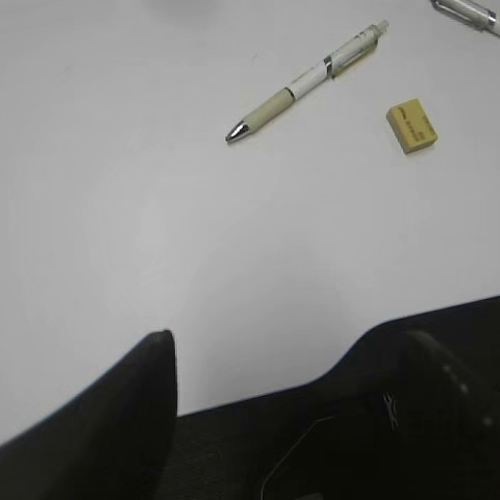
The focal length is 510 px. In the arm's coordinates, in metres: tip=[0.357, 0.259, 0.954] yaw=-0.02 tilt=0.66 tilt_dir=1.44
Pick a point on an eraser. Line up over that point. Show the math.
Eraser: at (411, 126)
Where the gripper would land: (250, 379)
Offset right in the picture ≈ 0.103 m
Offset up in the picture ≈ 0.163 m
Picture right, in the arm's axes = (cos(yaw), sin(yaw)) = (cos(-0.02), sin(-0.02)) = (1.000, -0.020)
Picture up, in the arm's axes = (-sin(yaw), cos(yaw)) = (0.020, 1.000)
Move = offset right × picture right + offset up × picture up = 0.103 × (1.000, -0.020) + 0.163 × (0.020, 1.000) = (0.106, 0.161) m
Goal = tip + move = (0.357, 0.259) + (0.106, 0.161) = (0.463, 0.420) m
Length of the move = √(0.106² + 0.161²) = 0.193 m
Already lined up (within 0.02 m)? 0.193 ≥ 0.02, so no
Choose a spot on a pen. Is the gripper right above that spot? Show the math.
Pen: at (306, 80)
Where the gripper would land: (250, 379)
Offset right in the picture ≈ 0.032 m
Offset up in the picture ≈ 0.196 m
Picture right, in the arm's axes = (cos(yaw), sin(yaw)) = (cos(-0.02), sin(-0.02)) = (1.000, -0.020)
Picture up, in the arm's axes = (-sin(yaw), cos(yaw)) = (0.020, 1.000)
Move = offset right × picture right + offset up × picture up = 0.032 × (1.000, -0.020) + 0.196 × (0.020, 1.000) = (0.036, 0.195) m
Goal = tip + move = (0.357, 0.259) + (0.036, 0.195) = (0.393, 0.454) m
Length of the move = √(0.036² + 0.195²) = 0.198 m
Lined up (within 0.02 m)? 0.198 ≥ 0.02, so no
